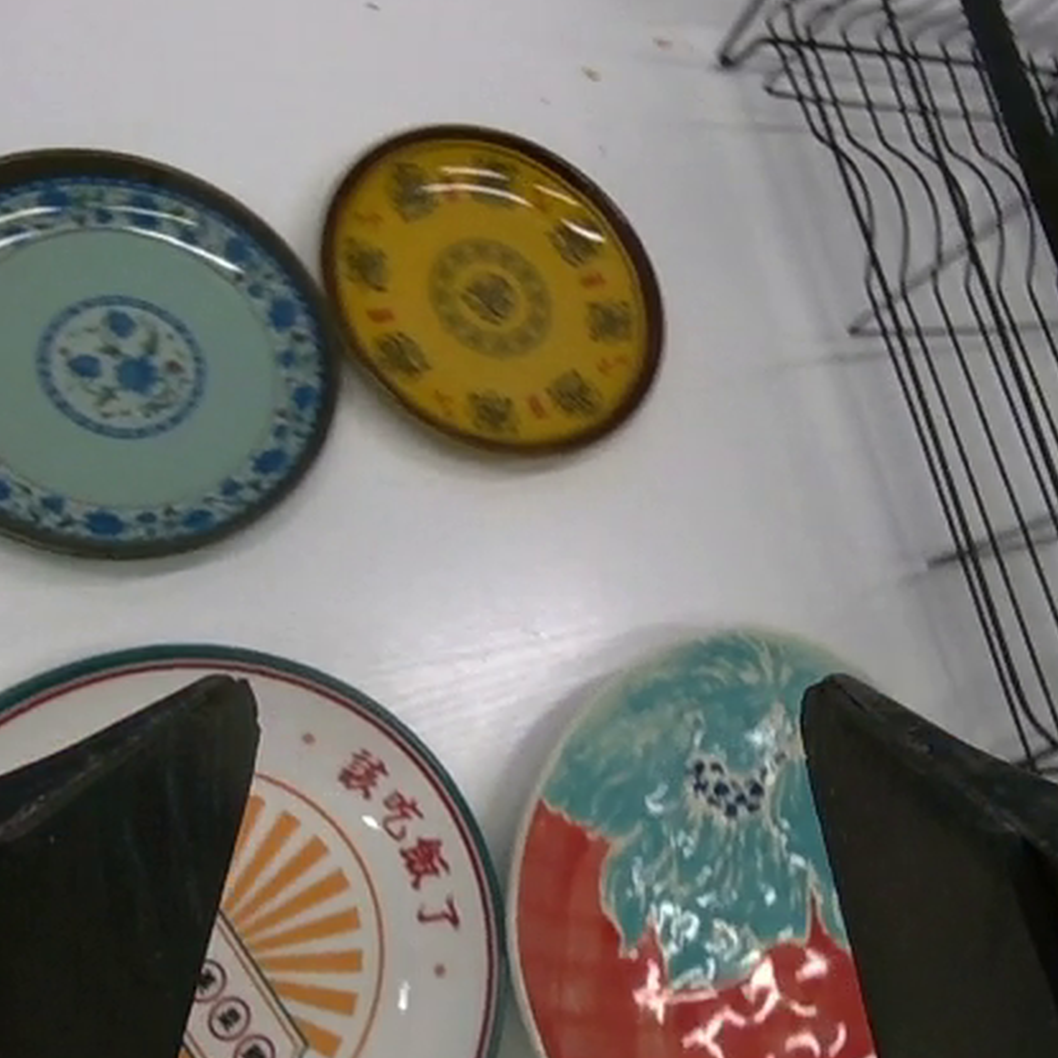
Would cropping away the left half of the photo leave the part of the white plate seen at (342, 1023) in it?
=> no
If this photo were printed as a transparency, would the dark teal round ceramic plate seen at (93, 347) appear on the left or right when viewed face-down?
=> right
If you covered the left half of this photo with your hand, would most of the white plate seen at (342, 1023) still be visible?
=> no
